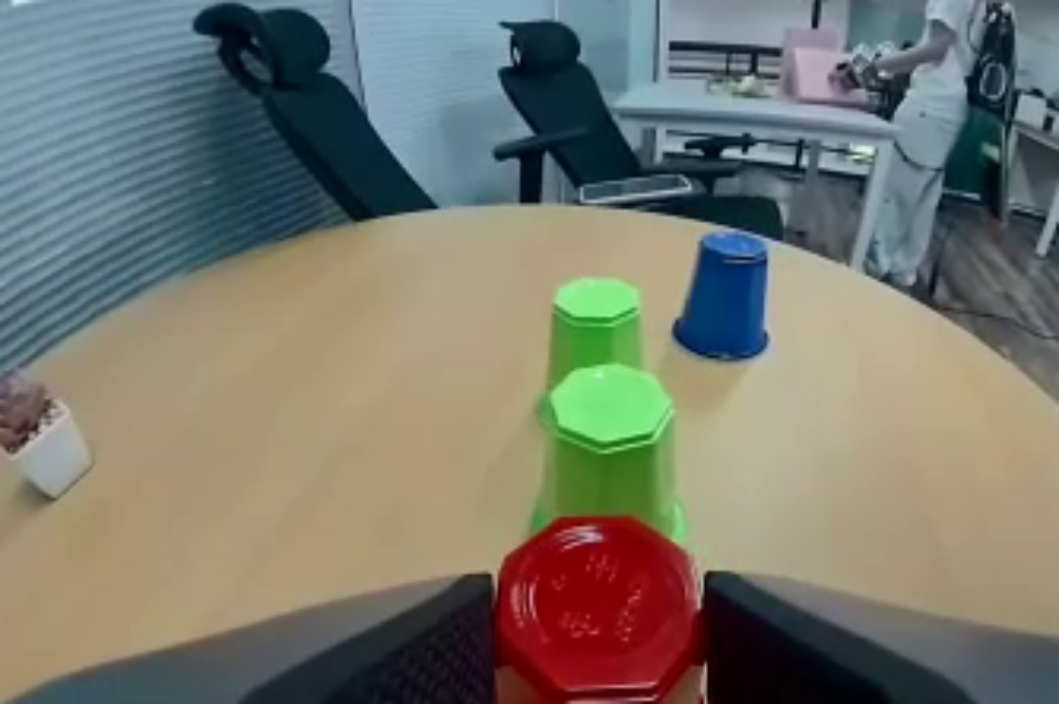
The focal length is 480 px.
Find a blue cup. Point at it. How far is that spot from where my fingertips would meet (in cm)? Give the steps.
Where the fingertips would meet: at (630, 568), depth ≈ 11.0 cm
Blue cup: at (727, 299), depth ≈ 32.9 cm
Ahead = object depth − fingertip depth = 32.9 − 11.0 = 21.9 cm
Right of the fingertips ≈ 8.4 cm
Down from the fingertips ≈ -8.8 cm
Straight-line distance = √(ahead² + right² + down²) = √(21.9² + 8.4² + (-8.8)²) = 25.1 cm
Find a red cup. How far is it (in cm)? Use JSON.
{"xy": [597, 667], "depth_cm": 7.9}
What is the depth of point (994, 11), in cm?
136.7
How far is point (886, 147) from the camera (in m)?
1.45
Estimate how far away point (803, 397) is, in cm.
30.4
